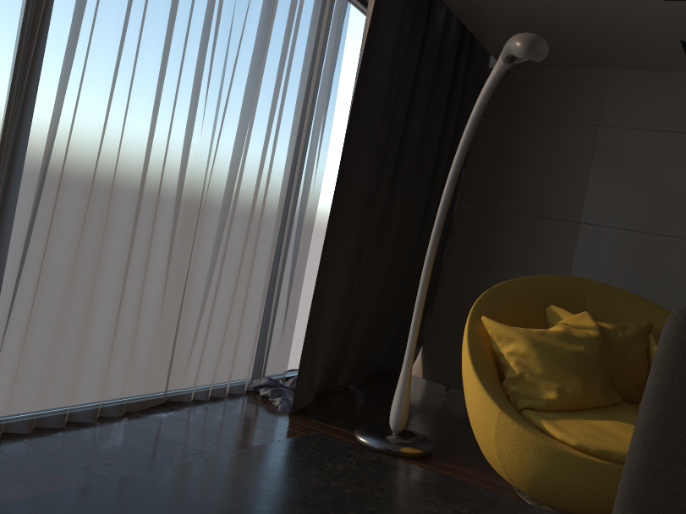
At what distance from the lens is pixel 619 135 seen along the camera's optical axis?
5.00 meters

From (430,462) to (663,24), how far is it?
274cm

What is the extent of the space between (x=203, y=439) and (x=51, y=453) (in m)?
0.66

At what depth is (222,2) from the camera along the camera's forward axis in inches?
137

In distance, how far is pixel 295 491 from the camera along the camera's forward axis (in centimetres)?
61

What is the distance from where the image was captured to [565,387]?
10.0ft

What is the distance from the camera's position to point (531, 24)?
14.9 feet

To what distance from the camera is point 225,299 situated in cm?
395

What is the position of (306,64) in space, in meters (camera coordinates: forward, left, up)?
(4.17, 0.20, 1.07)

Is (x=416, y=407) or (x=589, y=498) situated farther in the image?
(x=416, y=407)

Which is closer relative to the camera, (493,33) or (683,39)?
(683,39)

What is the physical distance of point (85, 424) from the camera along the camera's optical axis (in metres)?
3.24

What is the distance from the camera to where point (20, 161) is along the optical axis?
2.78m

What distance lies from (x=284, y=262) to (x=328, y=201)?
2.15ft

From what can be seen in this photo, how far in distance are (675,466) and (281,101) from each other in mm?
3427

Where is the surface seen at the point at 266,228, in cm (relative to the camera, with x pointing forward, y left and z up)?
(420, 42, 16)

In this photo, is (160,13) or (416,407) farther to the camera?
(416,407)

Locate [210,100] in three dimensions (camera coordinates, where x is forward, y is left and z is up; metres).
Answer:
(3.59, 0.62, 0.74)

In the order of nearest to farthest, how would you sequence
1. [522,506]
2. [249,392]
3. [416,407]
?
[522,506] < [249,392] < [416,407]

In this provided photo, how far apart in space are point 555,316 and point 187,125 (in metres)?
1.94

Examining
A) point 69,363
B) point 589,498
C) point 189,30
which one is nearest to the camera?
point 589,498

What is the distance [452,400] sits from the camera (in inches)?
203

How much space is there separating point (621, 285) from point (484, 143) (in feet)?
5.10
